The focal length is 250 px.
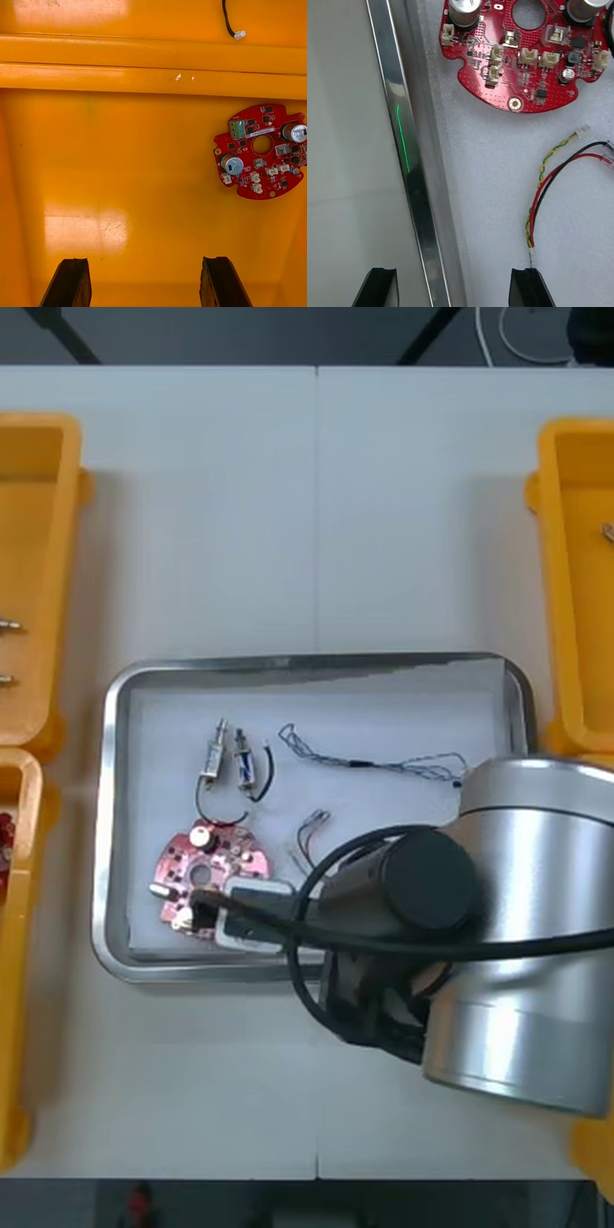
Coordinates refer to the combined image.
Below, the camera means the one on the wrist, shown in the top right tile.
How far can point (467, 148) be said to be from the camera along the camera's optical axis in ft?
0.504

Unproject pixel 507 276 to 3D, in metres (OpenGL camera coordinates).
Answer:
(0.031, -0.081, -0.166)

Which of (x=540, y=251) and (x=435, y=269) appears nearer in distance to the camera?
(x=435, y=269)

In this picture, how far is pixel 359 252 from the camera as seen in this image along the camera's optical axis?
0.550 ft

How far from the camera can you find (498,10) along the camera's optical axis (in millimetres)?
134

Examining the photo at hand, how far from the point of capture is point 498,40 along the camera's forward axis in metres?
0.134

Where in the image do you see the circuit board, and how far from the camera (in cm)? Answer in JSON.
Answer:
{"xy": [524, 32], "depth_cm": 13.4}

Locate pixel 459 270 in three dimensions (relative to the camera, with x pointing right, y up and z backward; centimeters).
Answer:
(-0.1, -7.6, -16.3)

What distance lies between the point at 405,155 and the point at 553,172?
8.7cm

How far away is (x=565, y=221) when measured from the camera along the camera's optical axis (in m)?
0.161

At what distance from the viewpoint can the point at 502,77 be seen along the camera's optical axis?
0.133 metres

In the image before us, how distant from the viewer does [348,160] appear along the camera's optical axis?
0.519 ft

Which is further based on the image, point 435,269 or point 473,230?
point 473,230

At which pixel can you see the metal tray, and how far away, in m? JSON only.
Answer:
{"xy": [403, 115], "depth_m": 0.124}

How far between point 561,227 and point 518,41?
0.115 m

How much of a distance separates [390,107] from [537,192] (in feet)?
0.320

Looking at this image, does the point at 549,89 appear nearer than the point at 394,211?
Yes

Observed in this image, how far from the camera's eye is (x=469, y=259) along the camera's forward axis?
0.164 m

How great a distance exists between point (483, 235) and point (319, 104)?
131 mm
